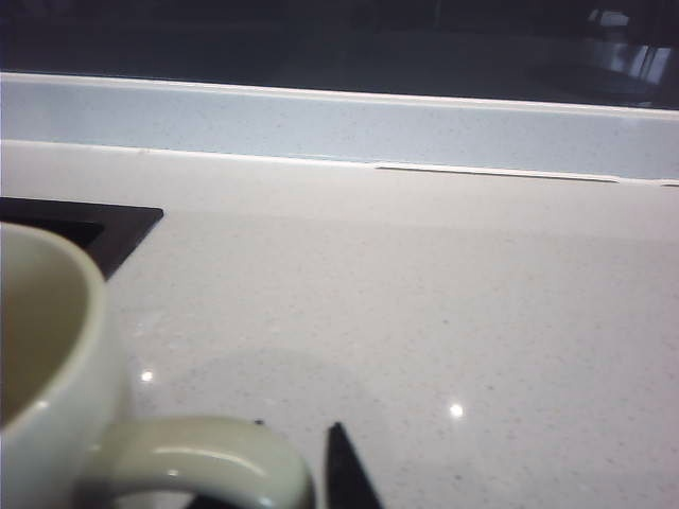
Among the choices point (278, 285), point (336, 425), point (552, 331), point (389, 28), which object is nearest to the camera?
point (336, 425)

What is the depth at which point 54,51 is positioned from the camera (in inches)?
15.25

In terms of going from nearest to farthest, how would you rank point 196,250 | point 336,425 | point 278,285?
point 336,425, point 278,285, point 196,250

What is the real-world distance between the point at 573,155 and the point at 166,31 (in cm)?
33.4

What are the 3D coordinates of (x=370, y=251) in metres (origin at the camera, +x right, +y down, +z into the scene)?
(0.015, -0.001, 0.285)

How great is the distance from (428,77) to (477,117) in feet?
0.17

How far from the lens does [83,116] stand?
1.281 feet

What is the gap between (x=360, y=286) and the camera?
25.4 cm

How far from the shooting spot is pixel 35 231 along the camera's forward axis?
11.7 cm

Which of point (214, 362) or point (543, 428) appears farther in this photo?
point (214, 362)

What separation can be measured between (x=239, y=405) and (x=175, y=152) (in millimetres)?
277

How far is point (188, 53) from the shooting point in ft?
1.26

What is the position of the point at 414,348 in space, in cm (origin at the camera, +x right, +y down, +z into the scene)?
(3.1, 4.3, 21.5)

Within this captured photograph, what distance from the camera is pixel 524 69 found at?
0.38m

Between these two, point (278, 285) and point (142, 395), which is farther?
point (278, 285)

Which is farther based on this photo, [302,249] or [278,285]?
[302,249]

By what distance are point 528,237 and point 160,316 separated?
8.76 inches

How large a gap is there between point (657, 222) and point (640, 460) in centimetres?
21.9

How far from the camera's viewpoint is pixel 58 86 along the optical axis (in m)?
0.38

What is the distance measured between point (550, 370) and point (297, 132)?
0.26m

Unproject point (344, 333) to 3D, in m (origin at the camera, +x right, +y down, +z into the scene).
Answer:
(-0.001, 0.037, 0.222)

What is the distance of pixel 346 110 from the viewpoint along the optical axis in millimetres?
376

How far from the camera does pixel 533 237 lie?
12.14 inches
